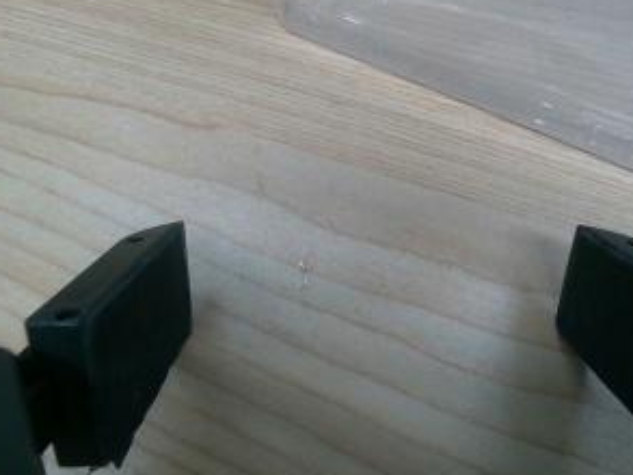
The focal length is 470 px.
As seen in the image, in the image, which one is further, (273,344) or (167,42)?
(167,42)

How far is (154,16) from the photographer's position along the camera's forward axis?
0.149m

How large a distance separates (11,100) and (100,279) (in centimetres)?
9.7

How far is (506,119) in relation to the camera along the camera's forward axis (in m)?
0.126

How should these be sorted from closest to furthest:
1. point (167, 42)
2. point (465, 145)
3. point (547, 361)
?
point (547, 361)
point (465, 145)
point (167, 42)

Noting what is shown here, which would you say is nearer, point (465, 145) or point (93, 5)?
point (465, 145)

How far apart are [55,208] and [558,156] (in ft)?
0.422

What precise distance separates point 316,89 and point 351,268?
0.056 meters

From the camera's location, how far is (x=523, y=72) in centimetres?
13.3

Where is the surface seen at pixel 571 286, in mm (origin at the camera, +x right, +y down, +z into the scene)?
(47, 9, 85)

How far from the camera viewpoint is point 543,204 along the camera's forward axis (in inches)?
4.48

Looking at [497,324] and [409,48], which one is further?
[409,48]

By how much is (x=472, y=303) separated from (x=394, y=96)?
0.204ft

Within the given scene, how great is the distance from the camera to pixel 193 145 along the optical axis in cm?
12.5

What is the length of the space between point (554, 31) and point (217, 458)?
149 millimetres

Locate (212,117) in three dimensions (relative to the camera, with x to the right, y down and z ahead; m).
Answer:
(-0.028, -0.033, 0.129)

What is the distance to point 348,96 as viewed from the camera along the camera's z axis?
0.131m

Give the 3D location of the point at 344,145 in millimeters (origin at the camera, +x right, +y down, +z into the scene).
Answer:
(8, -24, 123)

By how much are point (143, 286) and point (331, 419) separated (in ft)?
0.151

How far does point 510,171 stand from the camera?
11.8cm

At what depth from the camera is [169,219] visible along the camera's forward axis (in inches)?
4.54

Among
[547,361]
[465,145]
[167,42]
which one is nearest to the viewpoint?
[547,361]

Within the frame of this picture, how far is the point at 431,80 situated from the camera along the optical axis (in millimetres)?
133
